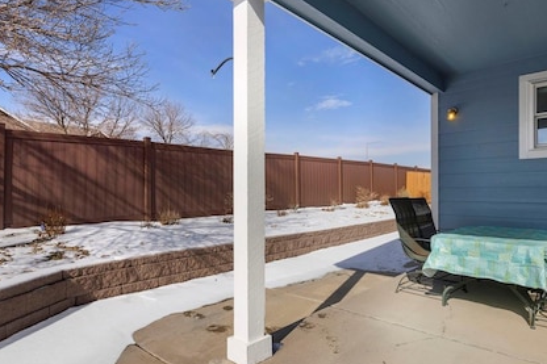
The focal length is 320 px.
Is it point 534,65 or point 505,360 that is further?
point 534,65

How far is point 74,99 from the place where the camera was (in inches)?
205

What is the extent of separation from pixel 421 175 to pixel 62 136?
12600 mm

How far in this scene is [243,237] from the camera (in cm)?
195

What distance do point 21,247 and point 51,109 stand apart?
3.57m

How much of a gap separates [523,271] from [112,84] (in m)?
5.54

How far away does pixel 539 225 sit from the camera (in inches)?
132

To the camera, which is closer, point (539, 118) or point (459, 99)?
point (539, 118)

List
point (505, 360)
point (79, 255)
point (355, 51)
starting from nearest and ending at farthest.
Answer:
point (505, 360)
point (355, 51)
point (79, 255)

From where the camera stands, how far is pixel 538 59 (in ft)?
11.2

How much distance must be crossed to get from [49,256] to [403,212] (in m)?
3.90

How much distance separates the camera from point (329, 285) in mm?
3696

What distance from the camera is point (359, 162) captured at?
427 inches

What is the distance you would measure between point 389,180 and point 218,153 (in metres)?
7.41

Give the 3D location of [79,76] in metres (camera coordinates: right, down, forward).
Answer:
(-2.58, -1.43, 4.89)

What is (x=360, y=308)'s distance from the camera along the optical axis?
2739mm

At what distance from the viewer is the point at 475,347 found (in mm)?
1892

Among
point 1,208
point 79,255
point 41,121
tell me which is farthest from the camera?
point 41,121

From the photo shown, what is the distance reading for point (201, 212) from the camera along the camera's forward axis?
7.09 meters

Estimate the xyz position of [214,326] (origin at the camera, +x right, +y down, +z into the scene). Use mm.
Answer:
(-471, 1251, 2831)

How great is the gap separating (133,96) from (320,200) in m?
5.87

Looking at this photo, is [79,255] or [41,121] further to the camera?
[41,121]

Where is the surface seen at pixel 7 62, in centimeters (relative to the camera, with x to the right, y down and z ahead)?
(-313, -143, 443)
